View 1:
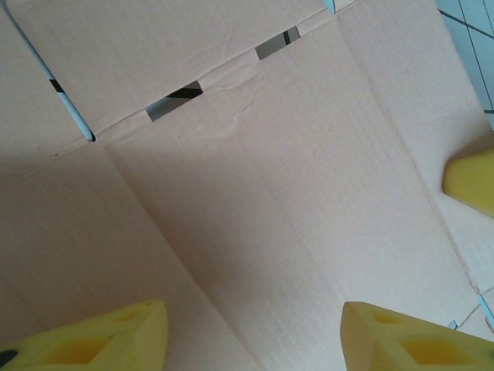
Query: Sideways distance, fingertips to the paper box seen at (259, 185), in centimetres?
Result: right 0.2cm
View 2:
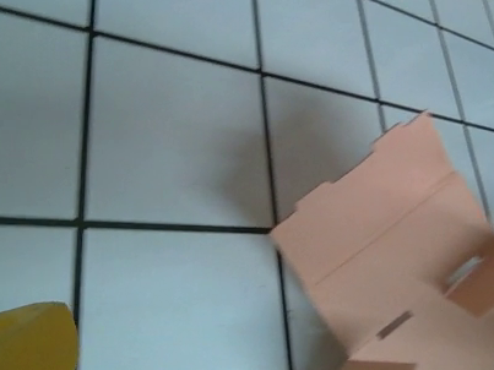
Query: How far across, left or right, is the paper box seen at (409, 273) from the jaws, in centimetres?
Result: right 4.9cm
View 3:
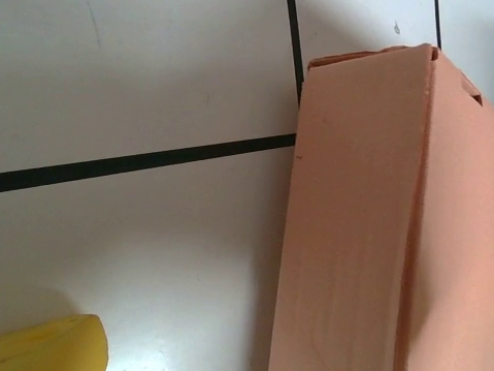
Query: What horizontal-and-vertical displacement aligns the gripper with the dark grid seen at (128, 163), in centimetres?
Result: left 4.5cm, up 3.2cm
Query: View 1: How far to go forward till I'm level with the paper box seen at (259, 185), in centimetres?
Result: 4.0cm
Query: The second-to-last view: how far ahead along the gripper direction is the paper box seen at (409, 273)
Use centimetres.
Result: 12.6cm
